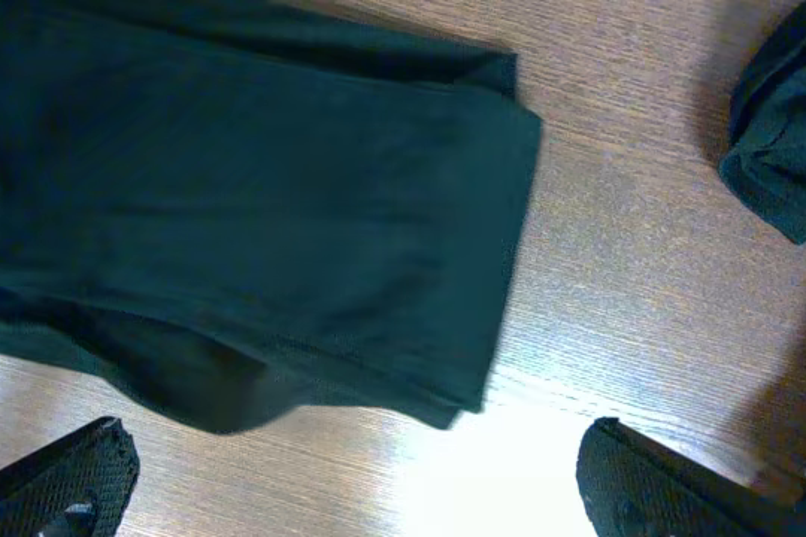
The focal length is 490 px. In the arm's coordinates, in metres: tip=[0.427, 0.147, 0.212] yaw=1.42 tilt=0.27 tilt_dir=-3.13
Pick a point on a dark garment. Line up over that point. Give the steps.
Dark garment: pixel (206, 184)
Going straight down, the gripper lands at: (371, 268)
Offset right in the picture ≈ -0.104 m
Offset up in the picture ≈ 0.052 m
Picture right, in the arm's axes = (cos(yaw), sin(yaw)) = (cos(1.42), sin(1.42)) = (0.150, 0.989)
Picture up, in the arm's axes = (-sin(yaw), cos(yaw)) = (-0.989, 0.150)
Move = offset right × picture right + offset up × picture up = -0.104 × (0.150, 0.989) + 0.052 × (-0.989, 0.150) = (-0.067, -0.095) m
Goal = tip + move = (0.427, 0.147) + (-0.067, -0.095) = (0.360, 0.052) m
Distance to move = √((-0.067)² + (-0.095)²) = 0.116 m
Lined up to begin with (within 0.02 m)? 0.116 ≥ 0.02, so no
